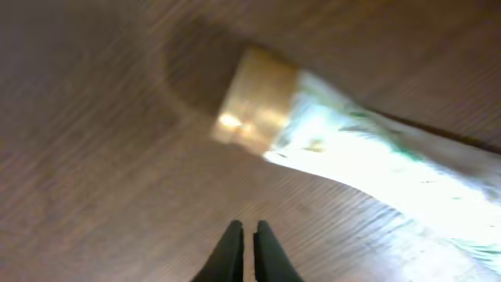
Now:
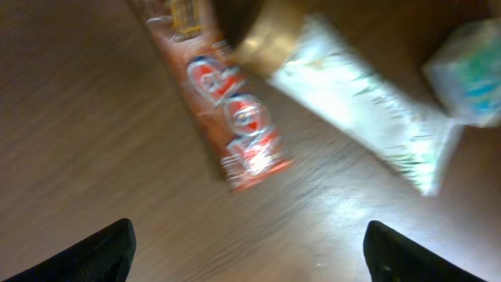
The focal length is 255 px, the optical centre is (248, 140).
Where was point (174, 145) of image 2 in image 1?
[185, 185]
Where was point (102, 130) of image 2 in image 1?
[108, 166]
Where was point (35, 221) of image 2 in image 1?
[42, 259]
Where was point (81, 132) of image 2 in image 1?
[85, 168]
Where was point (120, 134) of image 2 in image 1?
[126, 171]
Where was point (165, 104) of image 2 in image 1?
[175, 138]
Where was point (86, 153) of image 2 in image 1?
[91, 190]
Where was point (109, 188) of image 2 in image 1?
[114, 230]
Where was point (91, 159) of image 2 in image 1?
[96, 197]
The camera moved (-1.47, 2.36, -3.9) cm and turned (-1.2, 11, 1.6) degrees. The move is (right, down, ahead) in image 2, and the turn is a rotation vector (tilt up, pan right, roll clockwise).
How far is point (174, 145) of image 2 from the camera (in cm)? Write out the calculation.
In image 1: (185, 185)
Lens distortion: small
Corrected for the turn = (185, 185) rotated by (1.2, -11, -1.6) degrees = (131, 185)
Disparity in x = 131 - 174 = -43 px
Pixels from centre = 131 - 248 = -117 px
Depth = (focal length * move right - pixels from centre * move ahead) / disparity = (255 * (-1.47) - (-117) * (-3.9)) / (-43) = (-374.85 - 456.3) / (-43) = -831.15 / (-43) = 19.3 cm
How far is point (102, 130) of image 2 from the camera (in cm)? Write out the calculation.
In image 1: (108, 166)
Lens distortion: small
Corrected for the turn = (108, 166) rotated by (1.2, -11, -1.6) degrees = (37, 169)
Disparity in x = 37 - 102 = -65 px
Pixels from centre = 37 - 248 = -211 px
Depth = (focal length * move right - pixels from centre * move ahead) / disparity = (255 * (-1.47) - (-211) * (-3.9)) / (-65) = (-374.85 - 822.9) / (-65) = -1197.75 / (-65) = 18.4 cm
